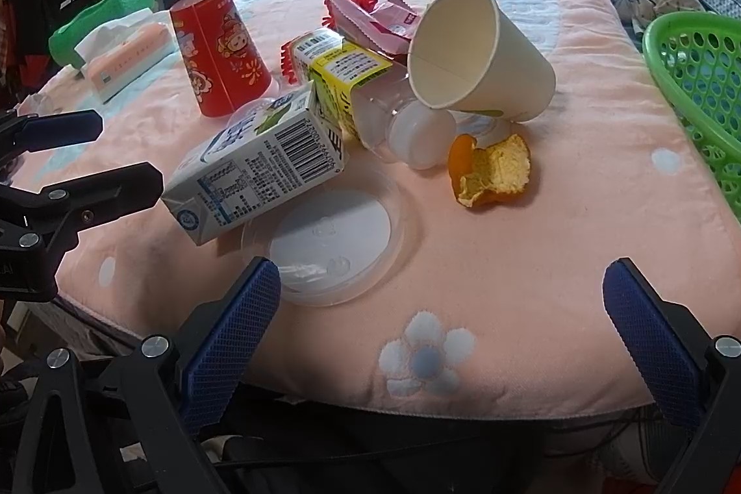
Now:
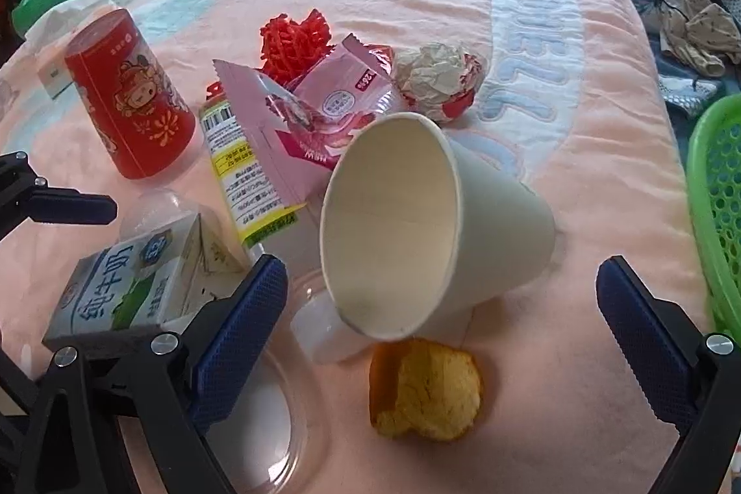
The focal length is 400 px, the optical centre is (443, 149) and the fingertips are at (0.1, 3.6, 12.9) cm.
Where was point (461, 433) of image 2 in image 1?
[521, 188]
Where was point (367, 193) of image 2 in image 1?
[440, 31]
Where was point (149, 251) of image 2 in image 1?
[277, 103]
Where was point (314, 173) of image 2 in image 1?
[396, 43]
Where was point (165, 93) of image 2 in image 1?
[252, 46]
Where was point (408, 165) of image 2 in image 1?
[463, 15]
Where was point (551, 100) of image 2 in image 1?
[539, 33]
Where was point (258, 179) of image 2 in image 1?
[355, 59]
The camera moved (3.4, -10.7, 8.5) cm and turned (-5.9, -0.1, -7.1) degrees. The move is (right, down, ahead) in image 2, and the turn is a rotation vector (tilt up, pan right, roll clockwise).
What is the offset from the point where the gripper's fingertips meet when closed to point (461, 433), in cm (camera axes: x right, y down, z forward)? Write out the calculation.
In image 1: (521, 188)
Lens distortion: too large to triangulate
Estimated depth ≈ 12.5 cm
Right of the camera ≈ 0.7 cm
Down from the camera ≈ 10.9 cm
Offset = (right, down, depth) − fingertips = (0.7, 10.9, 12.5) − (0.1, 3.6, 12.9) = (0.6, 7.3, -0.4) cm
Between the fingers? no
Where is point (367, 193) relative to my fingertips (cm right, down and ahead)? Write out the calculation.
In image 1: (440, 31)
Lens distortion: small
With the camera's turn undone = (440, 31) rotated by (5.9, 0.1, 7.1) degrees = (458, -15)
Shift in y = -15 − 193 = -208 px
Pixels from centre = -15 − 149 = -164 px
Depth = (focal length × move down − pixels from centre × move ahead) / shift = (400 × (-10.7) − (-164) × 8.5) / (-208) = (-4280 − (-1394)) / (-208) = -2886 / (-208) = 13.9 cm
Right of the camera = (x − centre x) × depth / focal length = (367 − 443) × 13.9 / 400 = -2.6 cm
Down from the camera = (y − centre y) × depth / focal length = (193 − 149) × 13.9 / 400 = 1.5 cm
Offset = (right, down, depth) − fingertips = (-2.6, 1.5, 13.9) − (0.1, 3.6, 12.9) = (-2.7, -2.1, 1.0) cm
Between the fingers? maybe
